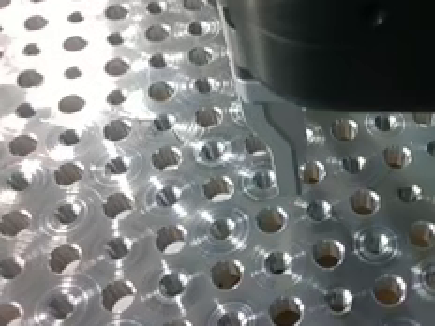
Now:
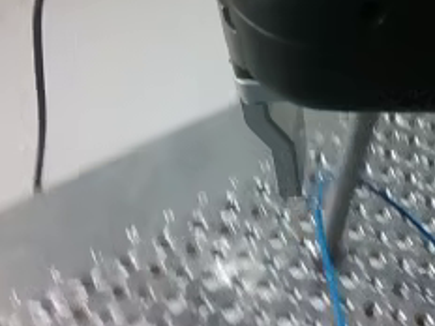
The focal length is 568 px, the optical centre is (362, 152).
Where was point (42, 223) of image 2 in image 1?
out of view
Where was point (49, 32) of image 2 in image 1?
out of view
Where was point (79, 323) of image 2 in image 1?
out of view
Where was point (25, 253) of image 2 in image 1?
out of view
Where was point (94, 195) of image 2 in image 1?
out of view
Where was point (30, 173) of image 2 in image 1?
out of view
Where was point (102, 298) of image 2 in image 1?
out of view
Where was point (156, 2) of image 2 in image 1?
out of view
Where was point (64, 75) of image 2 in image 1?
out of view
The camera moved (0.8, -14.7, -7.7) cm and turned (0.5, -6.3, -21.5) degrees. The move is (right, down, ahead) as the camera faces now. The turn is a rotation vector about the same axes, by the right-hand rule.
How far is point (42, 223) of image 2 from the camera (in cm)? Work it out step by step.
In image 1: out of view, so can't triangulate
Depth ≈ 29.9 cm
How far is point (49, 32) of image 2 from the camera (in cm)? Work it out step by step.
In image 1: out of view, so can't triangulate
Depth ≈ 36.9 cm
